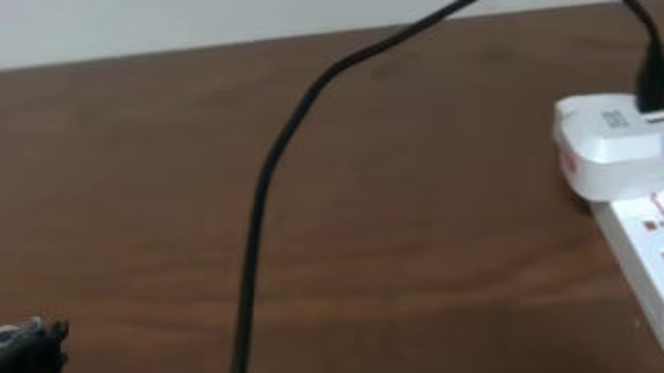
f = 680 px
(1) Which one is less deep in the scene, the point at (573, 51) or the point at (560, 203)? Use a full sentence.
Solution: Of the point at (573, 51) and the point at (560, 203), the lower depth value goes to the point at (560, 203).
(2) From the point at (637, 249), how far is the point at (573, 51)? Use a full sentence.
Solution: Between the point at (637, 249) and the point at (573, 51), the distance is 10.0 in.
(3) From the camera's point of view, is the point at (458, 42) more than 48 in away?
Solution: Nope
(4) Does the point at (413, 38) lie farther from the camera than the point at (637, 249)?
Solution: Yep
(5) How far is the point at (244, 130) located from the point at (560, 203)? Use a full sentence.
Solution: The point at (244, 130) and the point at (560, 203) sit about 9.1 in from each other.
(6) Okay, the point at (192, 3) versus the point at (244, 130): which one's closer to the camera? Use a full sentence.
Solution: Comparing the point at (192, 3) and the point at (244, 130), the smaller distance from the camera belongs to the point at (244, 130).
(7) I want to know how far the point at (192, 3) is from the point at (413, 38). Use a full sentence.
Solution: The vector from the point at (192, 3) to the point at (413, 38) has a length of 8.0 in.
